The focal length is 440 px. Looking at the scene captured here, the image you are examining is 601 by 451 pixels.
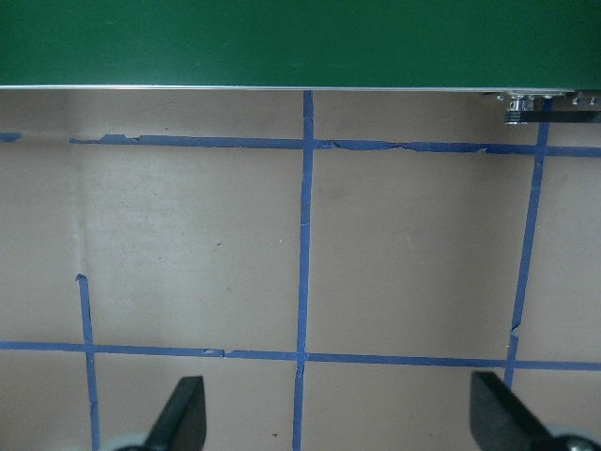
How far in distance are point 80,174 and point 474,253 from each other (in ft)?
1.414

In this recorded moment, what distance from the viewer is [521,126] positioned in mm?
442

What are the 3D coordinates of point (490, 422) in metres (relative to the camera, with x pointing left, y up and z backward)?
(-0.056, -0.058, -0.128)

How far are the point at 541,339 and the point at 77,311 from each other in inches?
20.76

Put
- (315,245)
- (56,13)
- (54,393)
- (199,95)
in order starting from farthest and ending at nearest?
(54,393)
(315,245)
(199,95)
(56,13)

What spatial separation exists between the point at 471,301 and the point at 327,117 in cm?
25.5

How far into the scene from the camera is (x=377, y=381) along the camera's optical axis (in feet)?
1.663

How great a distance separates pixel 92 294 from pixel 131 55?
10.66 inches

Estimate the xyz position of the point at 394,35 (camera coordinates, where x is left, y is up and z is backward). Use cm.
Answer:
(-7.7, 15.8, -36.2)

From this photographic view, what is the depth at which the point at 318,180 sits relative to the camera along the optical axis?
1.508ft

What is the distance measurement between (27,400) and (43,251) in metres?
0.193

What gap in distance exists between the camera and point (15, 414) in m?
0.530

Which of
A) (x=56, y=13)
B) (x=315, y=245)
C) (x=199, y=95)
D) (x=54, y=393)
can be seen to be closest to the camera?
(x=56, y=13)

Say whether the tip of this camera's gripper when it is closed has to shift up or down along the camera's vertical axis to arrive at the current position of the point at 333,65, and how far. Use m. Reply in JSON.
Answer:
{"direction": "up", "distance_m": 0.192}

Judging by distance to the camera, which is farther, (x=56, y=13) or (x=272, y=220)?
(x=272, y=220)

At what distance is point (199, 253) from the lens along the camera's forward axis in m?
0.480

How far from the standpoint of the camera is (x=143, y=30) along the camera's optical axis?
36.7 centimetres

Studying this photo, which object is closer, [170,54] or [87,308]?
[170,54]

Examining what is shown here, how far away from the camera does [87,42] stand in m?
0.369

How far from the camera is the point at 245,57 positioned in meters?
0.368

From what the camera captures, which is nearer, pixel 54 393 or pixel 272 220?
pixel 272 220

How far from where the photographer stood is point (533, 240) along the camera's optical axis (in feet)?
1.532

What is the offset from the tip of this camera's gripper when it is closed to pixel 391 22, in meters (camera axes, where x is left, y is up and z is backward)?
(-0.061, 0.226, -0.200)

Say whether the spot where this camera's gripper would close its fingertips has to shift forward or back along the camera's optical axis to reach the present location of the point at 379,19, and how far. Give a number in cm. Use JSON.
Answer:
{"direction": "forward", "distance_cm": 20.0}

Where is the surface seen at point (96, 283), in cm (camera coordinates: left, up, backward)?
(23.2, -6.5, -49.1)

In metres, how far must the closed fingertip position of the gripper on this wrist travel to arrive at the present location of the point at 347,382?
0.372

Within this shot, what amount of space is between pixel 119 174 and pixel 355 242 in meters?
0.262
